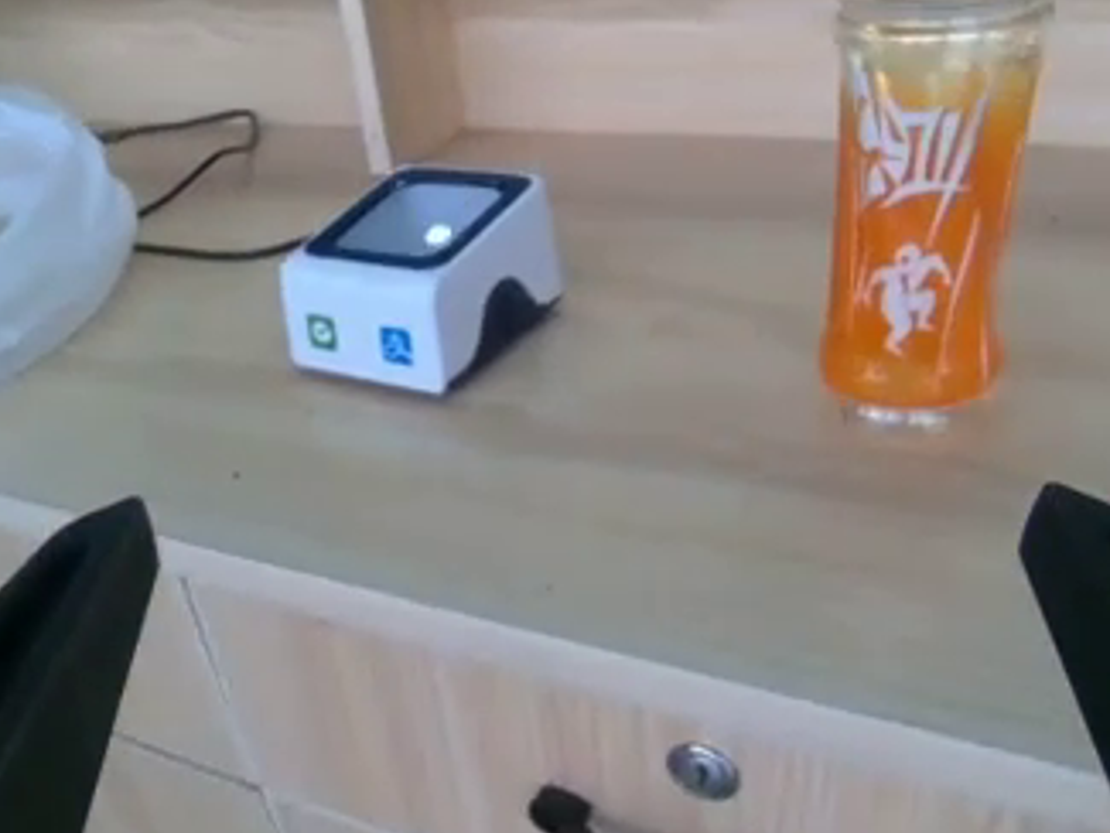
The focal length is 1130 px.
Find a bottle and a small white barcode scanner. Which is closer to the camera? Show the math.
Bottle: at (940, 18), depth ≈ 33.8 cm
Small white barcode scanner: at (425, 281), depth ≈ 47.3 cm
Compare the depths: 33.8 < 47.3
Closer: bottle
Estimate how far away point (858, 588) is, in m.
0.365
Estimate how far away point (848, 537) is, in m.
0.386
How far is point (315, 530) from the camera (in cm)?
43.1
